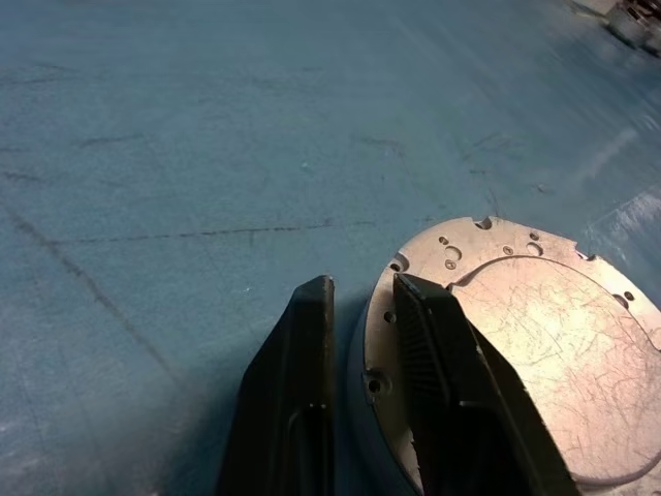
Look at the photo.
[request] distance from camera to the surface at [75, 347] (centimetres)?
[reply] 10.4 cm
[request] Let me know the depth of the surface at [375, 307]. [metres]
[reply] 0.109 m
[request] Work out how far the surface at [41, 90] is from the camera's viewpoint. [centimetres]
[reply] 14.8 cm
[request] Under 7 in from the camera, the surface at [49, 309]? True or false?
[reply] true
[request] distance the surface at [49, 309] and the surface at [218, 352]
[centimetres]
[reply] 4.5 cm
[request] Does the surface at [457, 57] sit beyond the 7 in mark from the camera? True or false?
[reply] true
